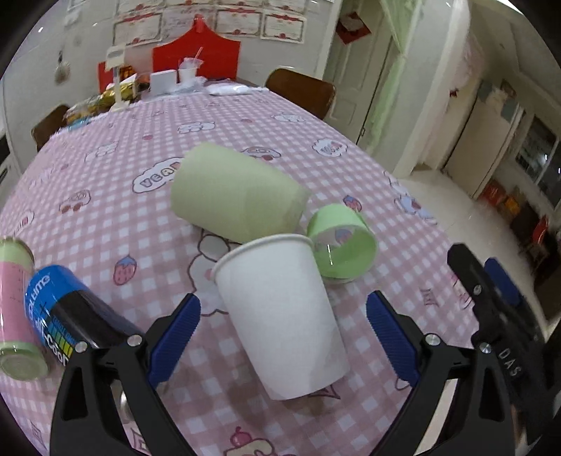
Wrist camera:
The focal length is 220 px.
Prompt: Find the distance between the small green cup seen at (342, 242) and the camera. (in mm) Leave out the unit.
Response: 226

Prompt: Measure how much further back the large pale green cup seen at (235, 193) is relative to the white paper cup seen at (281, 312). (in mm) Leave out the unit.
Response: 49

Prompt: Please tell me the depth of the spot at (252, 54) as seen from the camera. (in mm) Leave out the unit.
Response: 909

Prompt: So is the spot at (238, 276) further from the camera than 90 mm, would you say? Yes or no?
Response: yes

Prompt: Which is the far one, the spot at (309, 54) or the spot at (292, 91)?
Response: spot at (309, 54)

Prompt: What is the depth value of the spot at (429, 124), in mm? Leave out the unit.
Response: 1488

